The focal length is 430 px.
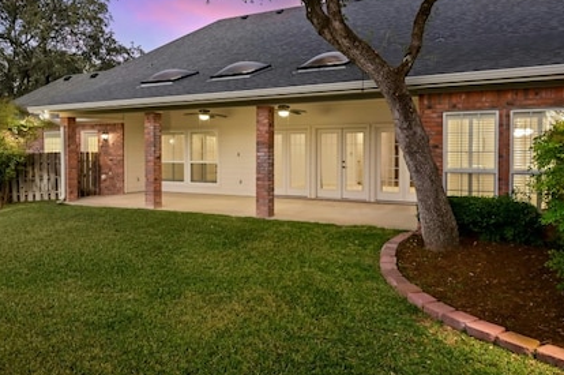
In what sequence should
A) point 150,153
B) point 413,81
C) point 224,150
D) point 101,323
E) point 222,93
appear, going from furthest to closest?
point 224,150 → point 150,153 → point 222,93 → point 413,81 → point 101,323

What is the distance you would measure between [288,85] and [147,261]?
4334 mm

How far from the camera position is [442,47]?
8395mm

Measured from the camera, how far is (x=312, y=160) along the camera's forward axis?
1239 cm

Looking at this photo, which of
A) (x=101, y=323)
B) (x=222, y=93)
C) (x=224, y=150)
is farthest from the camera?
(x=224, y=150)

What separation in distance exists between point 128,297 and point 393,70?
4.35 metres

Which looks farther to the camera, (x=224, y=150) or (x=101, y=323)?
(x=224, y=150)

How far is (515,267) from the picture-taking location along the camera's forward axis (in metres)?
5.23

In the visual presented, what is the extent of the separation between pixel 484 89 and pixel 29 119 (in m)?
11.9

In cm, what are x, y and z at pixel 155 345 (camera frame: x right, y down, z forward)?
(-102, 126, 352)

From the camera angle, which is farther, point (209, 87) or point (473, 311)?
point (209, 87)

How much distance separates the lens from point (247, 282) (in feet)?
16.6

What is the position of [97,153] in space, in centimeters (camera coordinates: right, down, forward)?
(-610, -114, 1397)

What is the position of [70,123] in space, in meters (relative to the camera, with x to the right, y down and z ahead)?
(-6.06, -1.84, 12.02)

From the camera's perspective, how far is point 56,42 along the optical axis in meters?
24.4

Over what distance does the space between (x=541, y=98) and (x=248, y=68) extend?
6.01m

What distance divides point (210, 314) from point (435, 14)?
906 centimetres

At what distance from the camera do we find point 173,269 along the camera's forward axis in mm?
5647

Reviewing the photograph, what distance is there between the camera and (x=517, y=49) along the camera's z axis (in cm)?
733

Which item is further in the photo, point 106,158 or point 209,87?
point 106,158

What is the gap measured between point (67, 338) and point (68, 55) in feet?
82.7

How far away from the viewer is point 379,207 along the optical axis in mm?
10492

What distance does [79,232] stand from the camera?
789cm
